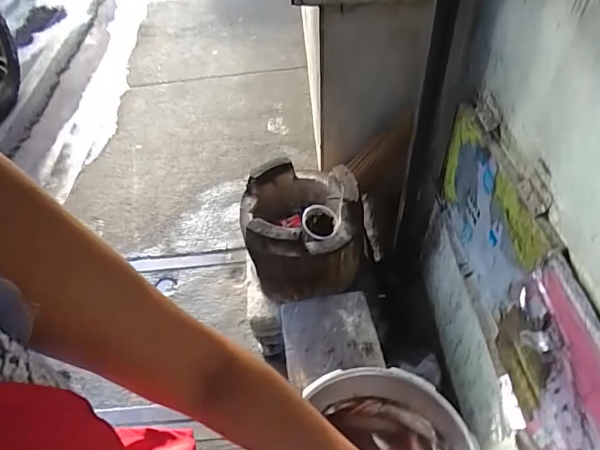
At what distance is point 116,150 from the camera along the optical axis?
8.083 feet

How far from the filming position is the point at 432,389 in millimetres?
744

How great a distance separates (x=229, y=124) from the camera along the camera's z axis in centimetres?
243.9

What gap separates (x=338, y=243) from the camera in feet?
3.83

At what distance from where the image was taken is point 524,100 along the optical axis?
78.7cm

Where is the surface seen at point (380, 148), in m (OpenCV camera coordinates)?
(0.252, -0.239, 1.414)

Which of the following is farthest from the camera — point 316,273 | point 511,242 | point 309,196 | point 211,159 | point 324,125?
point 211,159

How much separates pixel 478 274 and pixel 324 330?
0.37m

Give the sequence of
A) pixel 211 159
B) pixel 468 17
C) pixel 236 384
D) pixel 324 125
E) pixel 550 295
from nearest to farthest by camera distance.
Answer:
pixel 236 384
pixel 550 295
pixel 468 17
pixel 324 125
pixel 211 159

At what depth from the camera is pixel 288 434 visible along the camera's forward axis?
38.0 centimetres

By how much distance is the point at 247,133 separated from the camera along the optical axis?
2.35 metres

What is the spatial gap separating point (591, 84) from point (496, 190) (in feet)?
0.95

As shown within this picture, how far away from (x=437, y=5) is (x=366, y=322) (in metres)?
0.72

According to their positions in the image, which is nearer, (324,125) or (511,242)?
(511,242)

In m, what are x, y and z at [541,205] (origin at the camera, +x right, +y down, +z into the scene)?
(0.394, -0.032, 0.736)

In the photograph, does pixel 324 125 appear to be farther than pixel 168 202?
No

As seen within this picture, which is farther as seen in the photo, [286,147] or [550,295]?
[286,147]

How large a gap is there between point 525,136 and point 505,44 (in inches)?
6.77

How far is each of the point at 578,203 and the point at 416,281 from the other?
1064 mm

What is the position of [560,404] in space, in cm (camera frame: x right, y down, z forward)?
(39.2, 27.0, 67.9)

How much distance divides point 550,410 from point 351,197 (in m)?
0.64

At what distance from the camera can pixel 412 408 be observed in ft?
2.61

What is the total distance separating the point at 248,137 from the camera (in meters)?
2.35
